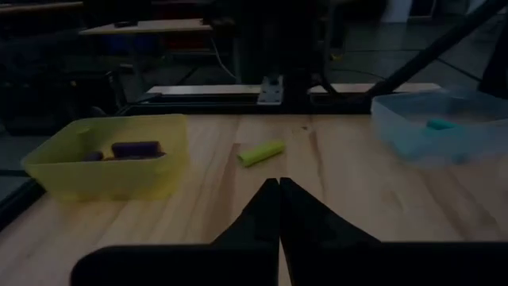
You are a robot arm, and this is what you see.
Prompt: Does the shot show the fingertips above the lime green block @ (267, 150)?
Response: No.

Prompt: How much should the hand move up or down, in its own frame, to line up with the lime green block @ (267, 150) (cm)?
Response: Go 8.9 cm down.

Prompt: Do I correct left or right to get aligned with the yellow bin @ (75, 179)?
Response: Pretty sure it's left.

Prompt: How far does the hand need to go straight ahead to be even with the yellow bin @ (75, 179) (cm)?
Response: Estimated 18.4 cm.

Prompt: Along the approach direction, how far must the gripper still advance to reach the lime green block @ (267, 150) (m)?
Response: 0.278 m.

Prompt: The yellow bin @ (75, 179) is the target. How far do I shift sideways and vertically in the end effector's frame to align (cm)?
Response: Go 23.4 cm left and 9.2 cm down.

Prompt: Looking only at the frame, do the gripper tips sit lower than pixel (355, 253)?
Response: No.

